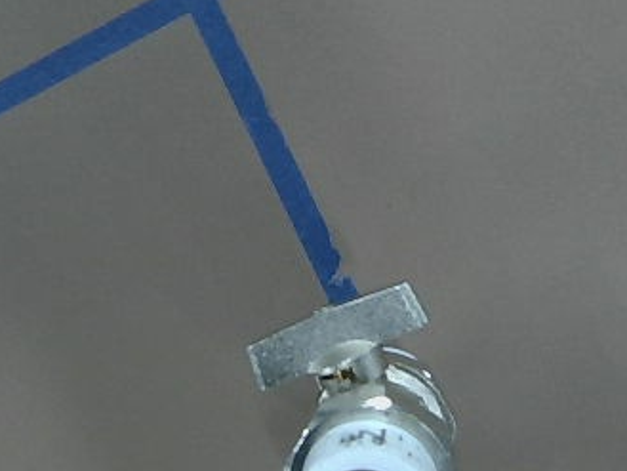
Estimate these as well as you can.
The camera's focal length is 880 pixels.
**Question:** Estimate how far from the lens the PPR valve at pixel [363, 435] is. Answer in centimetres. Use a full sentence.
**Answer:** Seen from the camera, the PPR valve at pixel [363, 435] lies at a depth of 20.3 centimetres.

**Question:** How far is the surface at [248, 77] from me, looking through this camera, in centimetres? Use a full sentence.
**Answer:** The estimated depth of the surface at [248, 77] from the camera is 28.7 centimetres.

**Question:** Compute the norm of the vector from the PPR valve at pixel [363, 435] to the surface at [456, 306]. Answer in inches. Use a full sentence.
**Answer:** A string stretched from the PPR valve at pixel [363, 435] to the surface at [456, 306] would measure 3.7 inches.

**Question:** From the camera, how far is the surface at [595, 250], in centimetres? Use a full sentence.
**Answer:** Measured from the camera, the surface at [595, 250] is 27.9 centimetres away.

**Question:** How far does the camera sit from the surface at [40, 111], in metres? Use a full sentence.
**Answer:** Looking through the camera, the surface at [40, 111] is about 0.298 metres away.

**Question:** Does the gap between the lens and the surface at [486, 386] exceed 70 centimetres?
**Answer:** No

